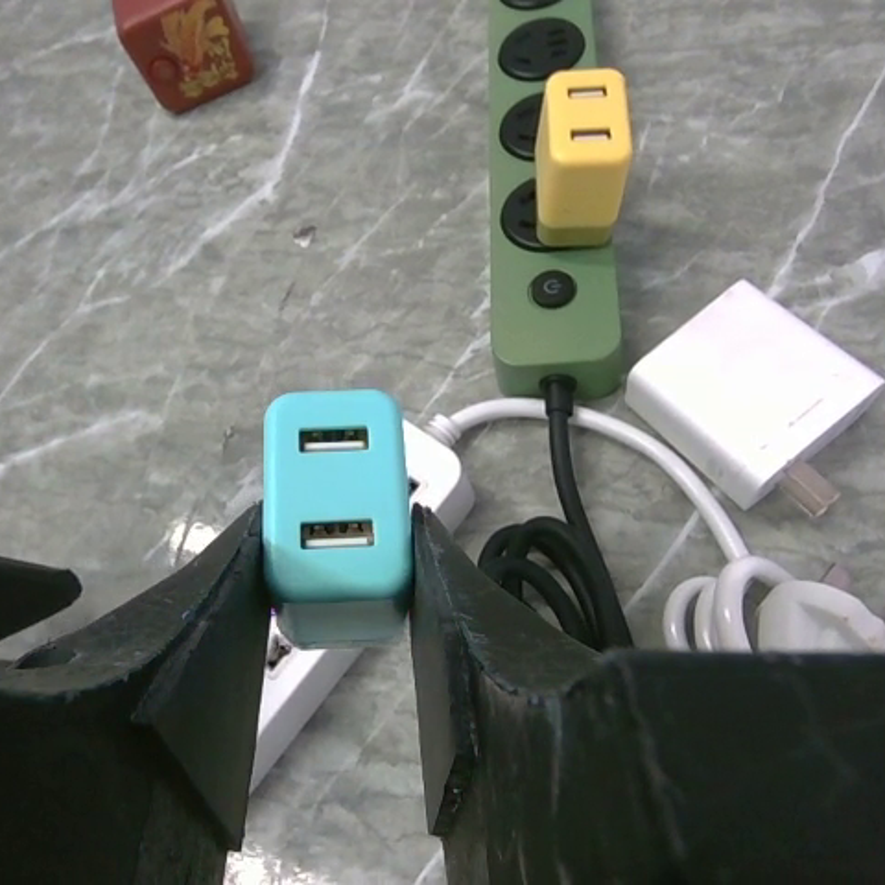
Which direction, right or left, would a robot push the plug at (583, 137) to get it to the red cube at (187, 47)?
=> Left
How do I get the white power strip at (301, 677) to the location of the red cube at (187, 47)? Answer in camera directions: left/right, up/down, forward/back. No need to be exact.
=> Left: 7cm, then up: 28cm, then forward: 14cm
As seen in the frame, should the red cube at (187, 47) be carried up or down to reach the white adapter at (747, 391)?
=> Down
